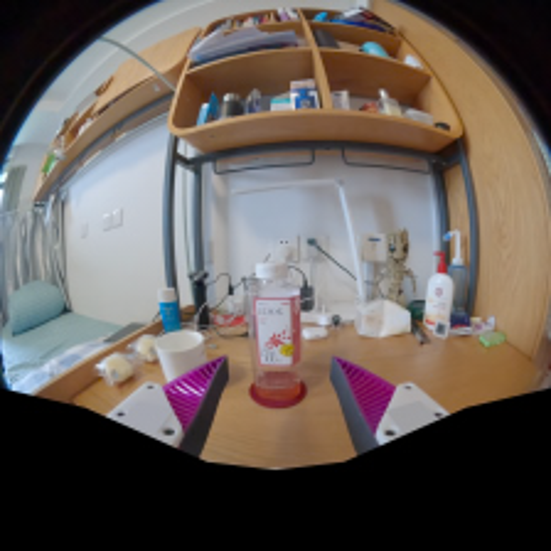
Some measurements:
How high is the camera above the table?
The camera is at 21.8 centimeters.
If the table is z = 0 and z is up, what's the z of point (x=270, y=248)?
It's 19.6 centimeters up.
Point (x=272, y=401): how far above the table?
It's 0.0 centimeters up.
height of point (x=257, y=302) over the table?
It's 14.9 centimeters up.
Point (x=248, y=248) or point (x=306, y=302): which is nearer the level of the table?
It's point (x=306, y=302).
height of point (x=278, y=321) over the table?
It's 12.5 centimeters up.
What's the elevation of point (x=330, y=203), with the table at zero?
Its height is 33.5 centimeters.
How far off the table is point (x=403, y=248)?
It's 19.9 centimeters up.
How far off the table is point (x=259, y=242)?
Its height is 21.7 centimeters.
